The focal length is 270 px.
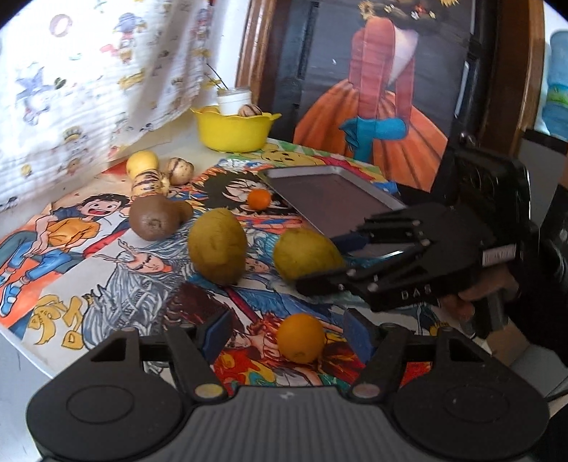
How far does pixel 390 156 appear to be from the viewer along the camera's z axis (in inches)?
37.98

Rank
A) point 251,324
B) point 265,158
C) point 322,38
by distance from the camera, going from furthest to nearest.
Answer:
1. point 322,38
2. point 265,158
3. point 251,324

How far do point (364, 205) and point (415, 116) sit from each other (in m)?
0.692

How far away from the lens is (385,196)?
46.5 cm

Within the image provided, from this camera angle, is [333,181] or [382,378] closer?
[382,378]

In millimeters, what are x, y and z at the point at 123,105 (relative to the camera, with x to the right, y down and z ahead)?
(-248, -199, 328)

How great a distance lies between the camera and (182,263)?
0.242 metres

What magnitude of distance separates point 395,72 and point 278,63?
17.01 inches

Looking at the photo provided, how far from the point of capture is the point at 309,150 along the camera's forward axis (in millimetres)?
749

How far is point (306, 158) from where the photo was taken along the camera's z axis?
0.686 metres

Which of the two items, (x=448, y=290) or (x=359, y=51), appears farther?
(x=359, y=51)

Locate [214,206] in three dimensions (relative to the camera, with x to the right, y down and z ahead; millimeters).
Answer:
(-97, -35, 365)

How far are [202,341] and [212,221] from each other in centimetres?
13.8

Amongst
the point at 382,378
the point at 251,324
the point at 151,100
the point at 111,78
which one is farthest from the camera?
the point at 151,100

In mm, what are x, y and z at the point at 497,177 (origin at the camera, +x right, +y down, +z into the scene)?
(143, -38, 135)

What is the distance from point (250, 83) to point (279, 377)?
0.757m

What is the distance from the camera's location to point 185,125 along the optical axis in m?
0.623

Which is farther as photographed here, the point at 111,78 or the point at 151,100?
the point at 151,100

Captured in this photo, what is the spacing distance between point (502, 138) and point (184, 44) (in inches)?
41.80

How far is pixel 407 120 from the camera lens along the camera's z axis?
2.911 ft

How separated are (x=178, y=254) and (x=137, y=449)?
0.235 metres

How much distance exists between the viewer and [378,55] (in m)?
0.785

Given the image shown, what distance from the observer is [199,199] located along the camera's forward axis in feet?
1.242
